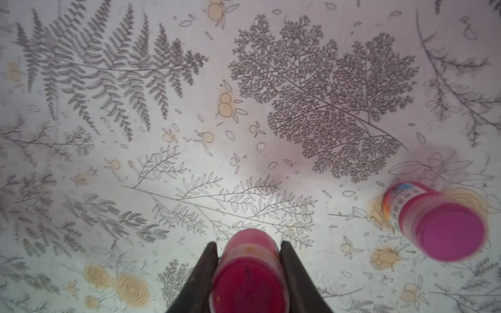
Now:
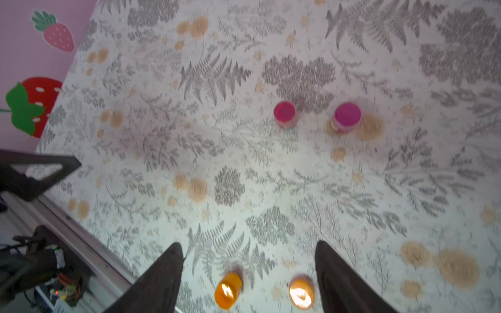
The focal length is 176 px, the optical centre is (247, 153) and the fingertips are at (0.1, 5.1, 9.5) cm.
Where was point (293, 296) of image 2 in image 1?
out of view
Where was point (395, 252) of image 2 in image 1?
out of view
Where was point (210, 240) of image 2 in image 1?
out of view
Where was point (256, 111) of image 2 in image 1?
[224, 163]
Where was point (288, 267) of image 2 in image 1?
out of view
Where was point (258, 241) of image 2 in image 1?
out of view
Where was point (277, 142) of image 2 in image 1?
[271, 228]
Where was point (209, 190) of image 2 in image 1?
[153, 292]
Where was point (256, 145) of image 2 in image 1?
[230, 229]
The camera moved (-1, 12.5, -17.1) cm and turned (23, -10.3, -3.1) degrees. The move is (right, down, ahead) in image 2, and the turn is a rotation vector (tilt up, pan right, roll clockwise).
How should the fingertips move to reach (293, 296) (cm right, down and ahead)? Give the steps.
In image 1: out of view, so can't triangulate
Depth by eye ~ 24.1 cm
Right of the camera ~ 6.4 cm
Down from the camera ~ 18.4 cm
Offset = (right, down, depth) - fingertips = (6.4, 18.4, 24.1) - (0.1, 5.1, 9.5) = (6.3, 13.3, 14.6) cm
Between the fingers? no
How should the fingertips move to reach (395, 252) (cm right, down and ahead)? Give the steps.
In image 1: out of view, so can't triangulate
Depth by eye ~ 23.1 cm
Right of the camera ~ 19.6 cm
Down from the camera ~ 12.1 cm
Offset = (right, down, depth) - fingertips = (19.6, 12.1, 23.1) - (0.1, 5.1, 9.5) = (19.5, 7.0, 13.6) cm
Between the fingers? no
